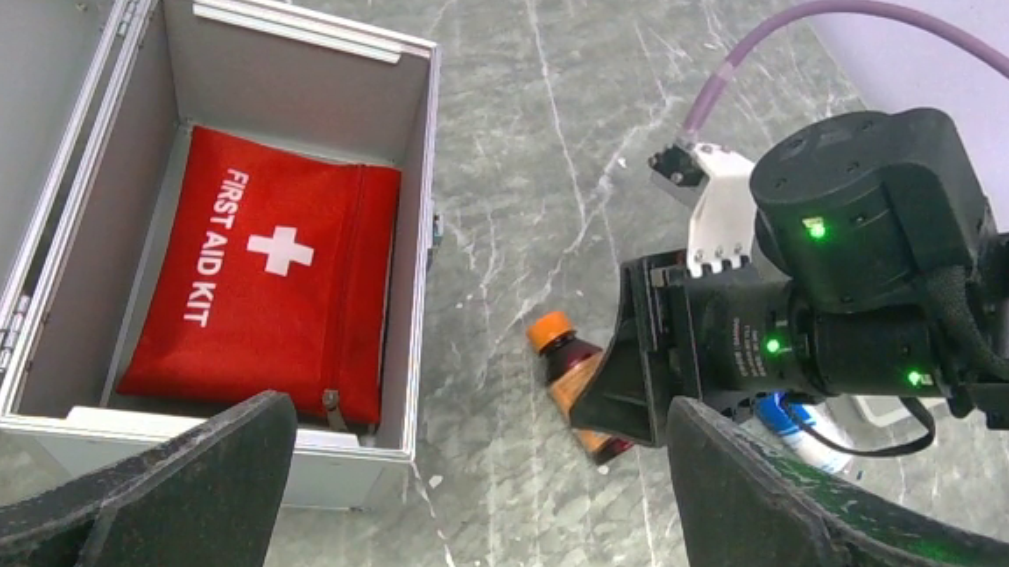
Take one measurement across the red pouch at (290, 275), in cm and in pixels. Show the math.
Real size ≈ 12.3 cm
Opposite edges: (165, 261), (384, 287)
Size in the image = √((384 − 165)² + (287 − 261)²) = 221 px
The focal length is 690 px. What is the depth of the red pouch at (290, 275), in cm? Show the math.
Distance = focal length × real size / size in the image = 690 × 12.3 / 221 = 38.4 cm
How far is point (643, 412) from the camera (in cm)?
37.8
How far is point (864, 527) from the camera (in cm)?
7.9
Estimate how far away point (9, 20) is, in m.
0.33
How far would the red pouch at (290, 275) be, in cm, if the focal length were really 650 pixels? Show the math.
Distance = focal length × real size / size in the image = 650 × 12.3 / 221 = 36.2 cm
